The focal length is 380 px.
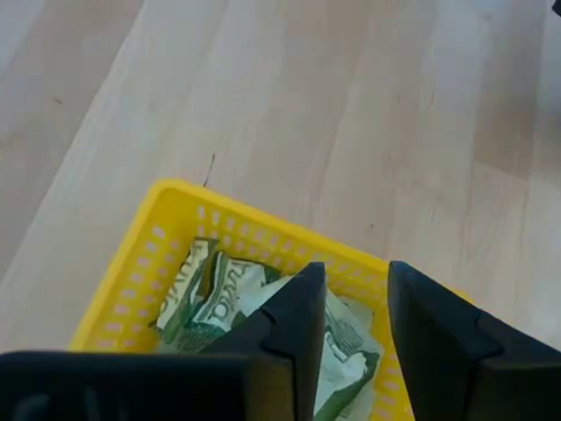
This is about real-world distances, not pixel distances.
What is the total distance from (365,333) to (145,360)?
0.174 m

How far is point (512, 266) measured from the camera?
0.235 meters

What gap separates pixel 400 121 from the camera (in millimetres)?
250

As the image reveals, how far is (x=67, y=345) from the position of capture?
0.187 metres

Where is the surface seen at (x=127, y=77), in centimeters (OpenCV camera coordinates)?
(-8.9, -7.8, 22.9)

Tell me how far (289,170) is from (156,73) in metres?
0.098

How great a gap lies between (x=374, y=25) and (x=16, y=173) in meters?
0.242

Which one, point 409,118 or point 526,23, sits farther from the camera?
point 526,23

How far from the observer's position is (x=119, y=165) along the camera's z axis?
21.4 centimetres

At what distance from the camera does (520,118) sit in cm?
26.8

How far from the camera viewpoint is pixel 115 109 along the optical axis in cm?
22.2

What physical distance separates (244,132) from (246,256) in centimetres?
7.8

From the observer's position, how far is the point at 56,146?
21.2cm

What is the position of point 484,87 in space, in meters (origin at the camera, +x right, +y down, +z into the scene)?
(0.152, -0.092, 0.270)

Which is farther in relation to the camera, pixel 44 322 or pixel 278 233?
pixel 44 322

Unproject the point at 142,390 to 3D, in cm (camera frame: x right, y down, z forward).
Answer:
(-1.3, 1.7, 3.6)

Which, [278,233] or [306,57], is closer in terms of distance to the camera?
[278,233]

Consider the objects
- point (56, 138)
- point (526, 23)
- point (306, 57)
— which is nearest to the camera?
point (56, 138)

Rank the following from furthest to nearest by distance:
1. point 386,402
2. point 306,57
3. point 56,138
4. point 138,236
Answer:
point 306,57
point 56,138
point 386,402
point 138,236

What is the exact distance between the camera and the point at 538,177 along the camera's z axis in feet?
0.842

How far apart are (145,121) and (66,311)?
10.9cm

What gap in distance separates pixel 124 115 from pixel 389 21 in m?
0.194

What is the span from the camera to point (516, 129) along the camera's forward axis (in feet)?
0.868
